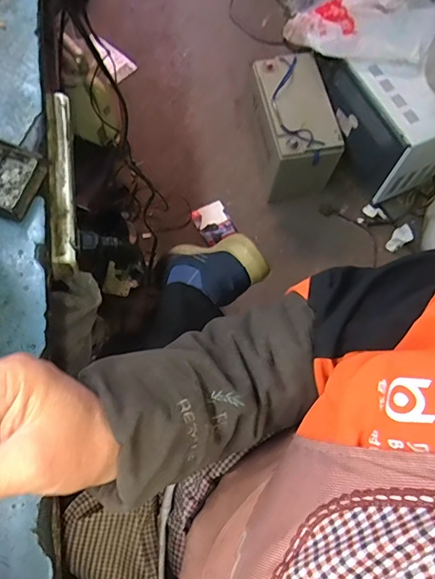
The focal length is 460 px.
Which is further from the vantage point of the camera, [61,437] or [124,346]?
[124,346]

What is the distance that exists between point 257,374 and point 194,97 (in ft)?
4.681

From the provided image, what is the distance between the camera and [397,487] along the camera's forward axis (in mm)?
223

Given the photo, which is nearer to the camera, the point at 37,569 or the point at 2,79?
the point at 37,569

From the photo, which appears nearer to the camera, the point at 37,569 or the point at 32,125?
the point at 37,569

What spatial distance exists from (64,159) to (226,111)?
1.112m

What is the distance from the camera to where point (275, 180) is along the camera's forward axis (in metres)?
1.357

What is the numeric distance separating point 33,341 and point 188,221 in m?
1.050

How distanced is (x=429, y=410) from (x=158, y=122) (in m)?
1.486

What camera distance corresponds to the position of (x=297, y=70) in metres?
1.359

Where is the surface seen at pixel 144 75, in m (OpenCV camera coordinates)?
(-0.257, -0.730, 1.621)

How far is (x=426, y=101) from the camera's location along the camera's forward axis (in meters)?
1.361

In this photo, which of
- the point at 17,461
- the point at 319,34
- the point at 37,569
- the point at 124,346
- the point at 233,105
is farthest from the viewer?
the point at 233,105

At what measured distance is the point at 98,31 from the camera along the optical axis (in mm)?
1674

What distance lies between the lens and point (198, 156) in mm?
1510

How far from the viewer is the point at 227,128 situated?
1.488 metres

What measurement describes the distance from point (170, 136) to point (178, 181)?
0.154m

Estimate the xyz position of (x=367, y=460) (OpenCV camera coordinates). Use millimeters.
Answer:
(78, 90, 242)

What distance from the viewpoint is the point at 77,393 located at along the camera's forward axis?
0.872 feet

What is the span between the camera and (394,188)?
1557 millimetres

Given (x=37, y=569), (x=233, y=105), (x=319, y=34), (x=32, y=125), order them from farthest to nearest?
(x=233, y=105), (x=319, y=34), (x=32, y=125), (x=37, y=569)

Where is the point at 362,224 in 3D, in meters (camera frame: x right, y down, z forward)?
(0.434, -0.194, 1.458)

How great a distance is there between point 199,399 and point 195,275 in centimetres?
42.9
